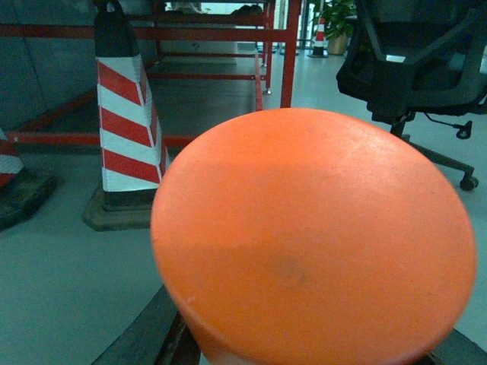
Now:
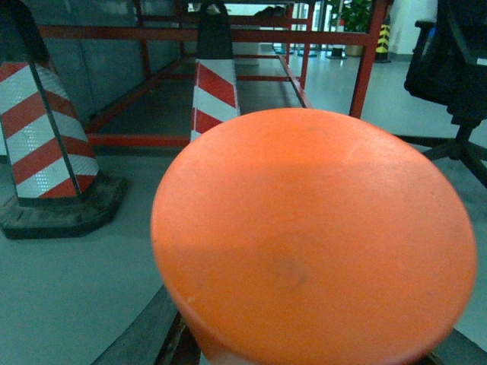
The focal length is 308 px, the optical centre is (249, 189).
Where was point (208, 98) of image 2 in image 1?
[110, 96]
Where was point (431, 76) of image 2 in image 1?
[355, 73]
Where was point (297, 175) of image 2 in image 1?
moved
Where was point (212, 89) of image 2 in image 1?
[114, 87]
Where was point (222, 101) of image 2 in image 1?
[126, 99]
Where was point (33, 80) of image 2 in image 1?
out of view
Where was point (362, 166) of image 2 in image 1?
moved
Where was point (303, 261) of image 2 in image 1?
moved
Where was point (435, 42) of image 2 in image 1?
[357, 38]
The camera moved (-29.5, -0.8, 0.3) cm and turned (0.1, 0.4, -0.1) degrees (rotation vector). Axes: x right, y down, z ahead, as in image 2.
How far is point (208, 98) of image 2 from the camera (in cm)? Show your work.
Same point in image 1: (110, 96)
Lens distortion: small
Without the rotation = (110, 96) rotated by (-0.1, -0.4, 0.1) degrees = (108, 96)
Shift in x = 108 − 208 = -100 px
Pixels from centre = 108 − 249 = -141 px
Depth = (focal length × move right − pixels from centre × move ahead) ÷ shift = (308 × (-29.5) − (-141) × 0.3) ÷ (-100) = (-9086 − (-42.3)) ÷ (-100) = -9043.7 ÷ (-100) = 90.4 cm
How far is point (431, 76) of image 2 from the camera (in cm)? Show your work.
Same point in image 1: (355, 73)
Lens distortion: small
Without the rotation = (355, 73) rotated by (-0.1, -0.4, 0.1) degrees = (353, 74)
Shift in x = 353 − 431 = -78 px
Pixels from centre = 353 − 249 = 104 px
Depth = (focal length × move right − pixels from centre × move ahead) ÷ shift = (308 × (-29.5) − 104 × 0.3) ÷ (-78) = (-9086 − 31.2) ÷ (-78) = -9117.2 ÷ (-78) = 116.9 cm
